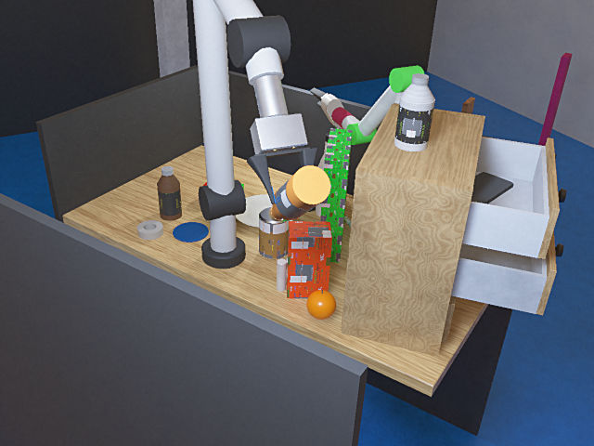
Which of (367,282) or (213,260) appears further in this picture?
(213,260)

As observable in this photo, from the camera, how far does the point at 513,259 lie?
128.6cm

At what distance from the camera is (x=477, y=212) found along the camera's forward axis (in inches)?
42.39

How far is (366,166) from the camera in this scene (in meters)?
1.098

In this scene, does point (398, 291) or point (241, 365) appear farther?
point (398, 291)

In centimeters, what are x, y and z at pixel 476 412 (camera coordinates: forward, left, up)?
(201.0, -58.8, -61.9)

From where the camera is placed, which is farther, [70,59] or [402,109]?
[70,59]

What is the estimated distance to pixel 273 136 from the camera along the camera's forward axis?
1.027m

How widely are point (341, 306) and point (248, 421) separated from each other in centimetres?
52.2

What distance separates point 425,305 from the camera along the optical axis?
1.178m

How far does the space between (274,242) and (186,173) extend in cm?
53.1

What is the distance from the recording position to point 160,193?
1.598 metres

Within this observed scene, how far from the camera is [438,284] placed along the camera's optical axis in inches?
45.10

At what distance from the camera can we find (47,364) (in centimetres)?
117.2

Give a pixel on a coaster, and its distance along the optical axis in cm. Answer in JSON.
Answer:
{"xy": [190, 231], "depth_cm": 158.4}

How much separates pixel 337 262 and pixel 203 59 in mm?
572

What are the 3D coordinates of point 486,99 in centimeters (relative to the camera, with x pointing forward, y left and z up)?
(485.3, -150.1, 97.3)

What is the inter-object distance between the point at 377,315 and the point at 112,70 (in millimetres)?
3396
